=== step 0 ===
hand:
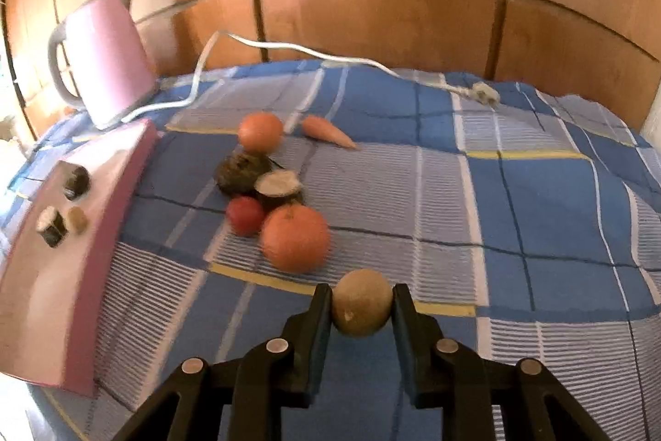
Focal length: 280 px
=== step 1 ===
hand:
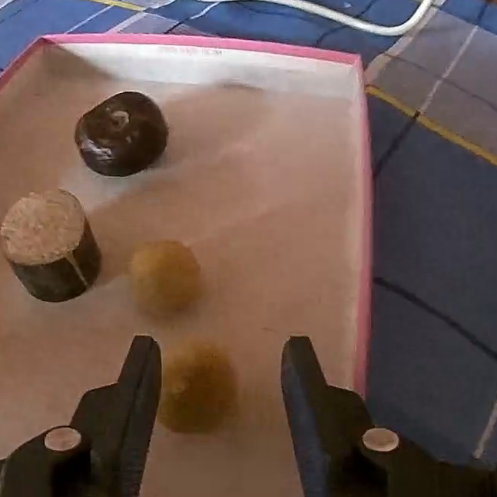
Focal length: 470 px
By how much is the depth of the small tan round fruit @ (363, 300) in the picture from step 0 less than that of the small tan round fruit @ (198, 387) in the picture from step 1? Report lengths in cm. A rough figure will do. 3
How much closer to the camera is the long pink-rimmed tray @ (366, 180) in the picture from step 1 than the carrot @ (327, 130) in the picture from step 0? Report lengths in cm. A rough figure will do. 7
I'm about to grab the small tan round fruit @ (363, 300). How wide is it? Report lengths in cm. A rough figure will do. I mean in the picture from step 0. 2
